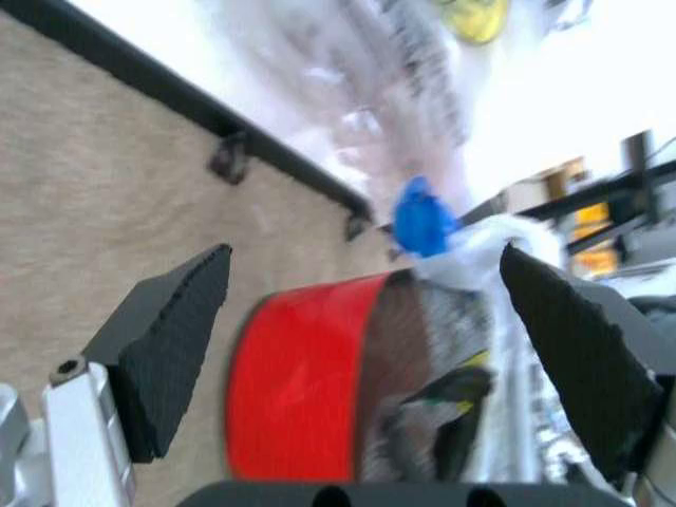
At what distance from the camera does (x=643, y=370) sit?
7.1 cm

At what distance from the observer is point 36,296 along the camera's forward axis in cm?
33.0

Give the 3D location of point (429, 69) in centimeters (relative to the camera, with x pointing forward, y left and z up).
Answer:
(35.7, -9.6, 14.6)

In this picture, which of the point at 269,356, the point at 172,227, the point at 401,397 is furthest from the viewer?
the point at 172,227

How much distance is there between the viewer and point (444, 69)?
0.350m

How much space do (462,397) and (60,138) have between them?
0.435m

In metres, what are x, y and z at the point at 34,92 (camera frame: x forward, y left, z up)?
(0.353, 0.316, 0.128)

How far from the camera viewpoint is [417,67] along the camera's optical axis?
0.361 metres

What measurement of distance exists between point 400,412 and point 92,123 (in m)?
0.413

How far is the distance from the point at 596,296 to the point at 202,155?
1.648 ft

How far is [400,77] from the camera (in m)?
0.371

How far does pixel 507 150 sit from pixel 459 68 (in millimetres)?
79

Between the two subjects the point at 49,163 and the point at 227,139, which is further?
the point at 227,139

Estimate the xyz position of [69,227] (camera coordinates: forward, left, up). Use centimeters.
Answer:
(35.9, 28.4, 2.3)

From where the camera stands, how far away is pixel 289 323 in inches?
12.52

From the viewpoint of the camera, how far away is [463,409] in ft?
0.613

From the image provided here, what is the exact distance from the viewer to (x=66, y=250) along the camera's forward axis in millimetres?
353

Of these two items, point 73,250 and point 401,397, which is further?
point 73,250

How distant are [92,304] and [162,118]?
0.202 m

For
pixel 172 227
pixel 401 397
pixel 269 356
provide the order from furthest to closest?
pixel 172 227, pixel 269 356, pixel 401 397

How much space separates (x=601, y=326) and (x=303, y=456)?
0.748 feet

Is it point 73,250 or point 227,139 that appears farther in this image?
point 227,139

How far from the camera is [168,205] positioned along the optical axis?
1.472 ft
